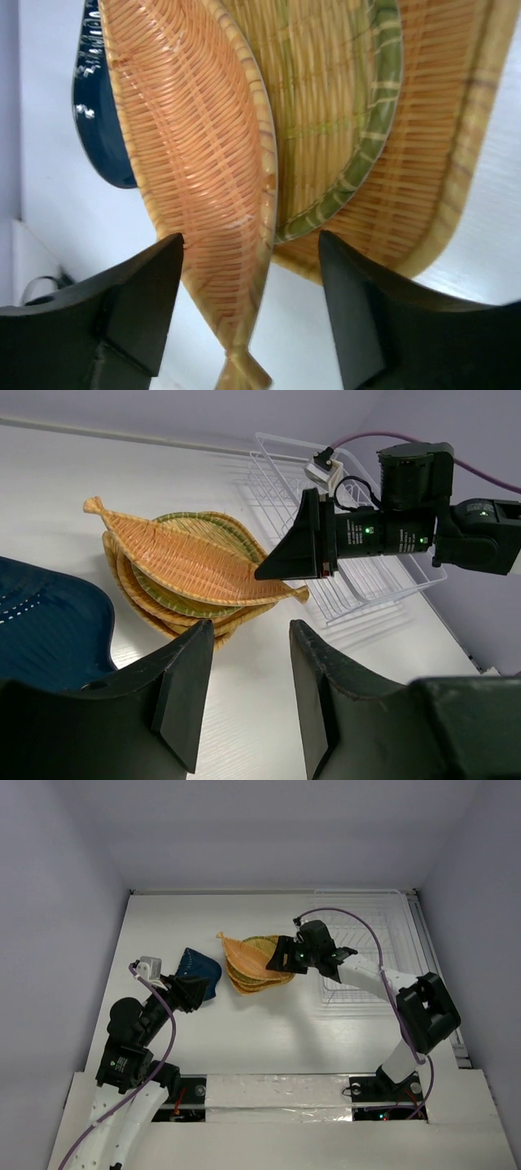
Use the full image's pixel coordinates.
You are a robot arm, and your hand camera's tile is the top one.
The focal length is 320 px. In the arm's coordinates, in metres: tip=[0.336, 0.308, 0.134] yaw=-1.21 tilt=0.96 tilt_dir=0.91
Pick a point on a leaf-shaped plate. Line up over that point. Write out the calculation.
Leaf-shaped plate: pixel (196, 163)
Where the gripper would land: (284, 228)
Error right in the image ≈ -0.068 m
Error up in the image ≈ 0.035 m
Image right, in the arm's axes = (cos(yaw), sin(yaw)) = (cos(-1.21), sin(-1.21)) = (0.353, -0.936)
Image up, in the arm's axes = (-sin(yaw), cos(yaw)) = (0.936, 0.353)
Move = error right × image right + error up × image up = -0.068 × (0.353, -0.936) + 0.035 × (0.936, 0.353) = (0.009, 0.076) m
Target = tip + move = (0.336, 0.308) + (0.009, 0.076) = (0.345, 0.384) m
Distance to move = √(0.009² + 0.076²) = 0.077 m
Lined up already (within 0.02 m)? 0.077 ≥ 0.02, so no
